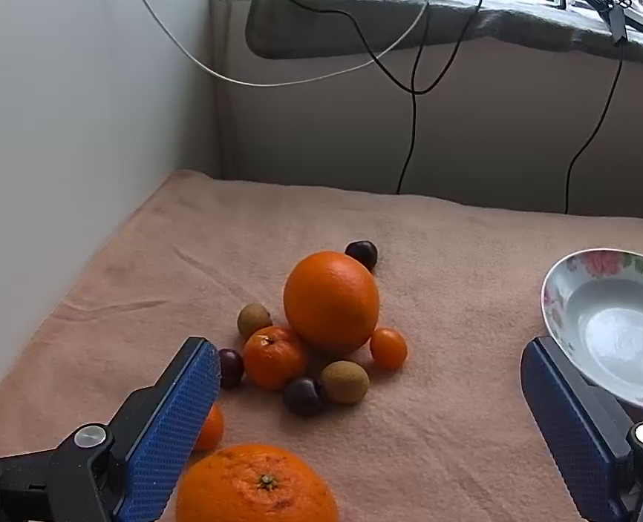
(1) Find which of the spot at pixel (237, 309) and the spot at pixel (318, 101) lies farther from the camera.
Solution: spot at pixel (318, 101)
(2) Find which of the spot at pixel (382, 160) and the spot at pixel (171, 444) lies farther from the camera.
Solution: spot at pixel (382, 160)
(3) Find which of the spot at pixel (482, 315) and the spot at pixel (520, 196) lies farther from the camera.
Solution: spot at pixel (520, 196)
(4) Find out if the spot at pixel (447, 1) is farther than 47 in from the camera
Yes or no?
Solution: no
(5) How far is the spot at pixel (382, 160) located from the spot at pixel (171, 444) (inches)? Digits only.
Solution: 21.3
